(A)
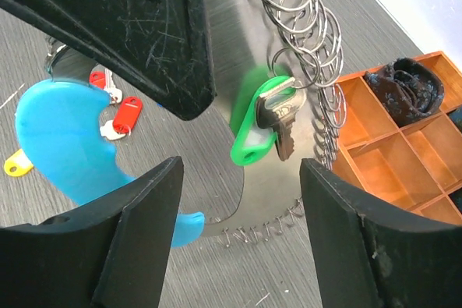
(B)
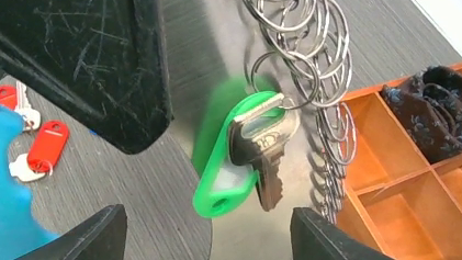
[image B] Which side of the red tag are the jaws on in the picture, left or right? right
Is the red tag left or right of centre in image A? left
